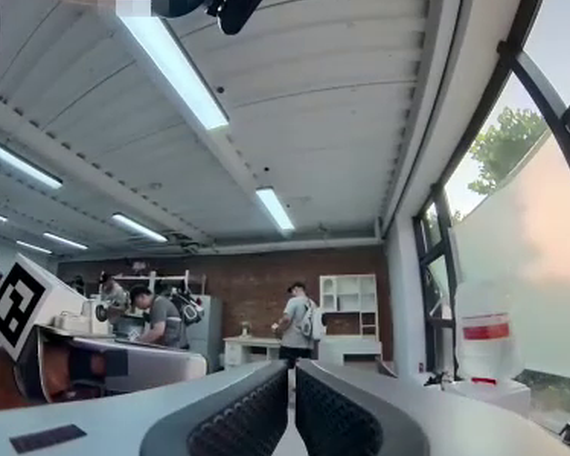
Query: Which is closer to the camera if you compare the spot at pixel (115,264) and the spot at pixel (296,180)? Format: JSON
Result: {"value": "spot at pixel (296,180)"}
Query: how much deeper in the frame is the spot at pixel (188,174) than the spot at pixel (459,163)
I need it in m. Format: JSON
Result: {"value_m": 1.03}
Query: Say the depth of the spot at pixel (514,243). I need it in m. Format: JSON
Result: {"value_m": 1.08}
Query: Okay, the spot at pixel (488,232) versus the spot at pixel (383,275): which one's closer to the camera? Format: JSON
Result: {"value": "spot at pixel (488,232)"}
